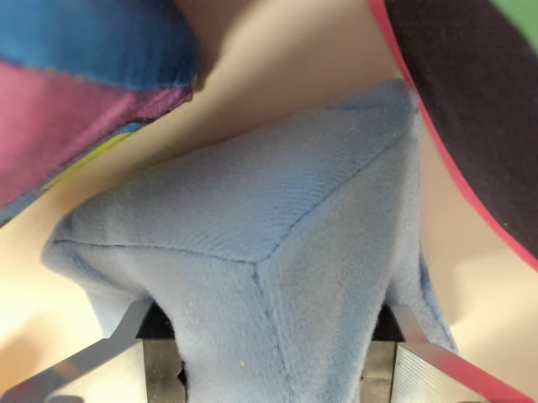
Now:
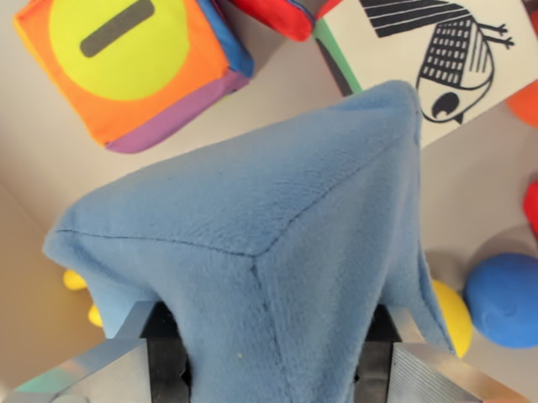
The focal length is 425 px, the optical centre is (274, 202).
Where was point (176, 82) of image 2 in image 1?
out of view
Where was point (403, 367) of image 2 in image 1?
moved
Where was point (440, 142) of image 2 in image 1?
out of view
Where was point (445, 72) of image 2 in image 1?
out of view
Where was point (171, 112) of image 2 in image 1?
out of view
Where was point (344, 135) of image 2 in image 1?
moved
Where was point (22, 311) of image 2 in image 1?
out of view
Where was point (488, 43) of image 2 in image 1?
out of view
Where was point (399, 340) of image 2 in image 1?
on the gripper
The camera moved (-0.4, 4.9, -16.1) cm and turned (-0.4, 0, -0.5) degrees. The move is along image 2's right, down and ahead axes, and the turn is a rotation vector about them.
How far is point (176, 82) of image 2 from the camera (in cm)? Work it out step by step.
Match in image 1: out of view, so can't triangulate
Depth ≈ 20.1 cm
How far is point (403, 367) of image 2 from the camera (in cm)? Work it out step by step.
Match in image 1: it moved, so can't triangulate
Depth ≈ 8.7 cm
